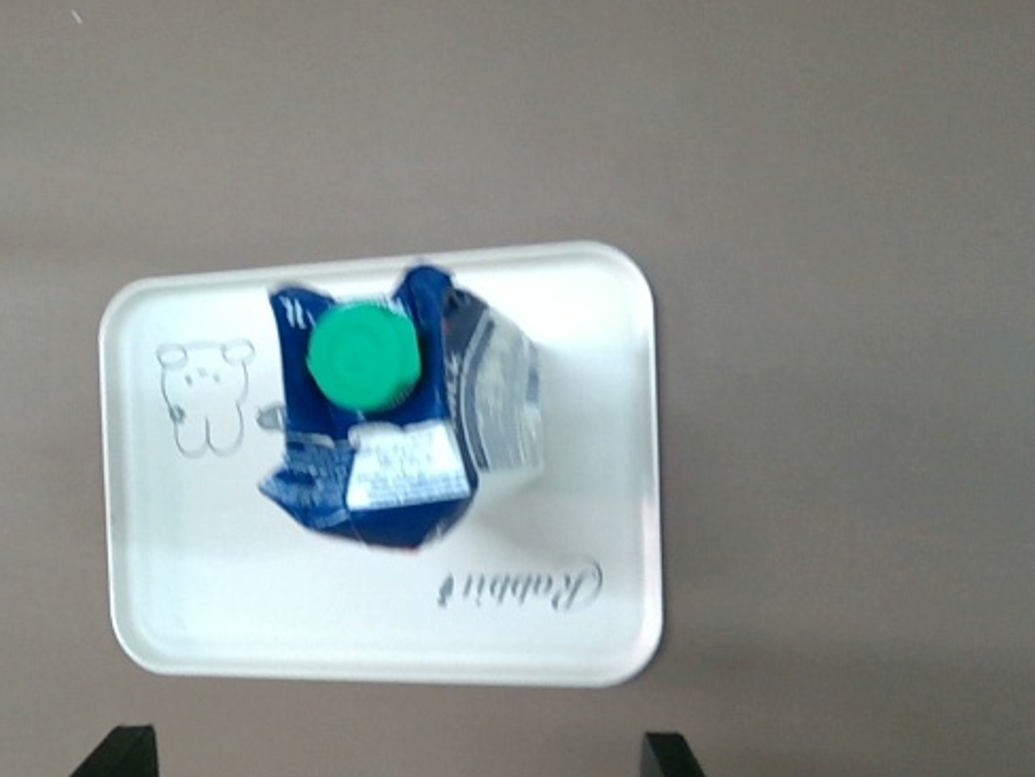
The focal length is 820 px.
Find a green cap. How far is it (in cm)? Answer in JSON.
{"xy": [363, 364], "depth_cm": 23.7}
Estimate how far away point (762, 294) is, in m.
0.41
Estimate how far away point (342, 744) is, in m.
0.45
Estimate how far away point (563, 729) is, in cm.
42.9
